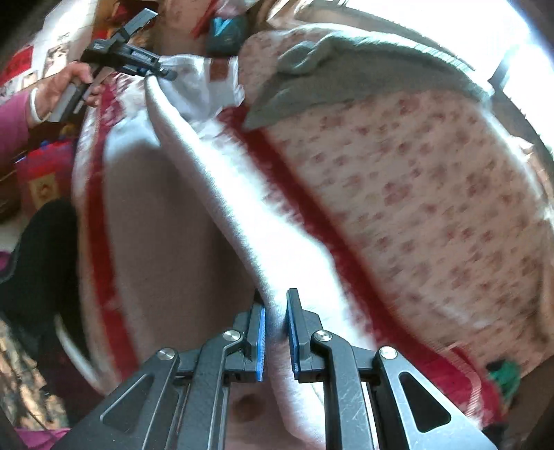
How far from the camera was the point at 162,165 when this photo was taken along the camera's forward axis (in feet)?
1.040

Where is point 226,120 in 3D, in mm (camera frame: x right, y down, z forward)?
(-151, -376, 602)

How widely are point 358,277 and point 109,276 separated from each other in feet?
1.529

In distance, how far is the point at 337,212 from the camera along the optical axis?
0.490 meters

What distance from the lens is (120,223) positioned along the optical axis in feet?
0.877

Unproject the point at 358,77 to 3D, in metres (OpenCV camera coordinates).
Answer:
(0.230, -0.431, 0.418)

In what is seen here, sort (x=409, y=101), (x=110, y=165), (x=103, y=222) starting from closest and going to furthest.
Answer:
1. (x=103, y=222)
2. (x=110, y=165)
3. (x=409, y=101)

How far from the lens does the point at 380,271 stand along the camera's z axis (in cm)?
43.8

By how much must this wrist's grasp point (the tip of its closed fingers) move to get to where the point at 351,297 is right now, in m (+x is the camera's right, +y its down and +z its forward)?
(0.155, 0.082, 0.265)

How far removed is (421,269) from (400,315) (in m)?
0.118

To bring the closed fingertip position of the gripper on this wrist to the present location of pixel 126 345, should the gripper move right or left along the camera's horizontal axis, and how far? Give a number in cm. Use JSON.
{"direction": "left", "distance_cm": 18.9}

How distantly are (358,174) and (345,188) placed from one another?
49 mm

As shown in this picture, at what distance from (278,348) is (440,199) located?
49.1 centimetres

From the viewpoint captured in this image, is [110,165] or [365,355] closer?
[365,355]

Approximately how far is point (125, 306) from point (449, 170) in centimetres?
66.5

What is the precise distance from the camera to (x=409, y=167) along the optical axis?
15.98 inches

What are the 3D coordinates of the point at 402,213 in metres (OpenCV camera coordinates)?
(0.292, -0.054, 0.419)

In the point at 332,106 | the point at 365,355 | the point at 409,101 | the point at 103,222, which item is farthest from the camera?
the point at 332,106

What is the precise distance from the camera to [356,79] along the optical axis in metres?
0.424

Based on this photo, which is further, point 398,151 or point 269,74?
point 269,74

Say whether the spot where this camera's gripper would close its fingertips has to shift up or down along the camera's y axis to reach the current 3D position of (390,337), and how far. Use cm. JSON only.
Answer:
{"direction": "down", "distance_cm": 18.3}

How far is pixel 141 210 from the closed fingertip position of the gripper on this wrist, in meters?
0.268

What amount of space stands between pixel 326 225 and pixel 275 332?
0.407 m

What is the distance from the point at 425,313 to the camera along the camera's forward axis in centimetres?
37.6

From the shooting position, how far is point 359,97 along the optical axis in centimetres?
44.6

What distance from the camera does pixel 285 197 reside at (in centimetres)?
48.5
